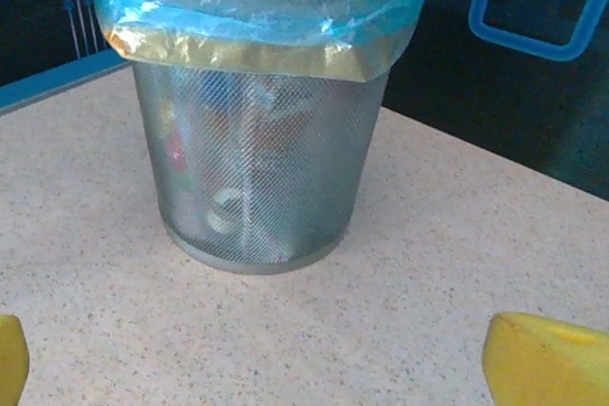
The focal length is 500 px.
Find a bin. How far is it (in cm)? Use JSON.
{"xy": [260, 65], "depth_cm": 32.5}
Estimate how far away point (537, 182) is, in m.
0.610
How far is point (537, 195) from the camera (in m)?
0.589
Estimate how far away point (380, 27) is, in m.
0.327
